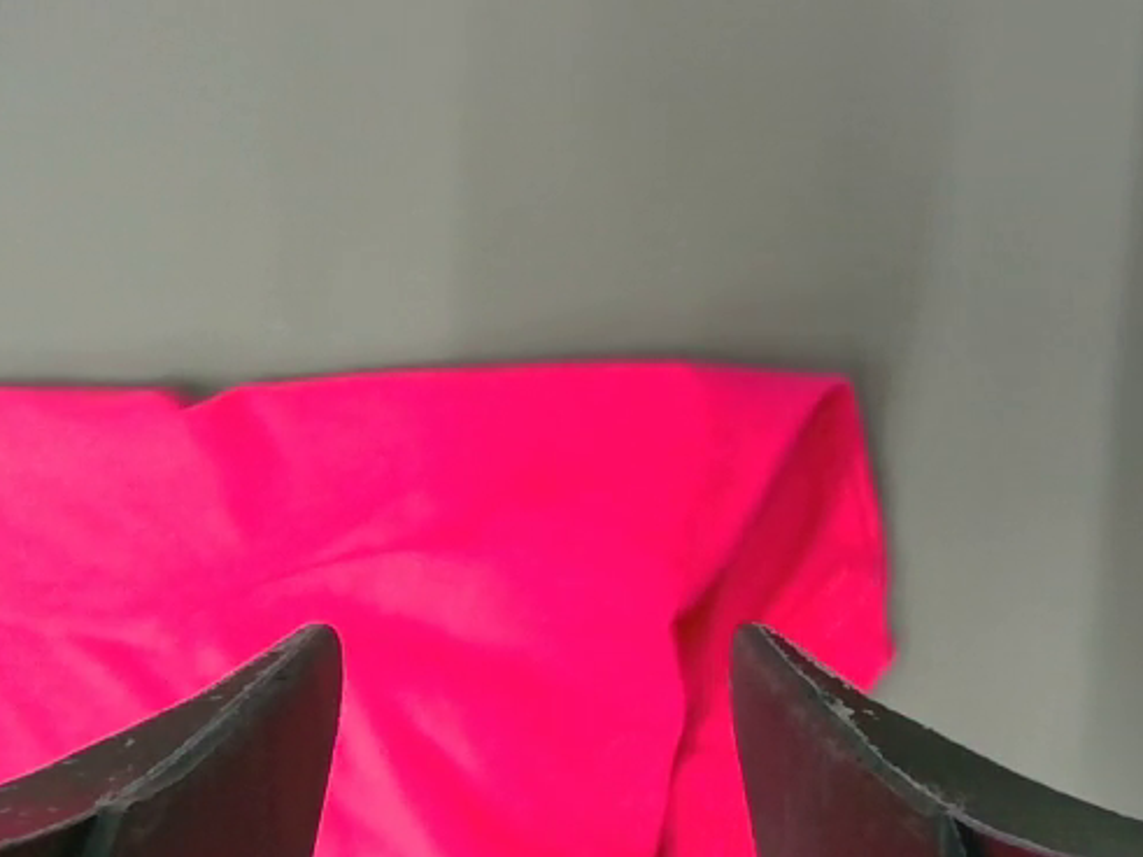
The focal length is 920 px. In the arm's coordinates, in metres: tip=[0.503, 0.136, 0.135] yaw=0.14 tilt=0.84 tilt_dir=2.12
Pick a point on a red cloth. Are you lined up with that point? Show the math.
Red cloth: at (538, 548)
Spot straight below the gripper: (693, 555)
Error right in the image ≈ -0.046 m
Error up in the image ≈ -0.002 m
Image right, in the arm's axes = (cos(yaw), sin(yaw)) = (cos(0.14), sin(0.14)) = (0.990, 0.140)
Image up, in the arm's axes = (-sin(yaw), cos(yaw)) = (-0.140, 0.990)
Move = error right · image right + error up · image up = -0.046 · (0.990, 0.140) + (-0.002) · (-0.140, 0.990) = (-0.045, -0.008) m
Goal = tip + move = (0.503, 0.136) + (-0.045, -0.008) = (0.458, 0.128) m
Distance to move = √((-0.045)² + (-0.008)²) = 0.046 m
Lined up (within 0.02 m)? 0.046 ≥ 0.02, so no
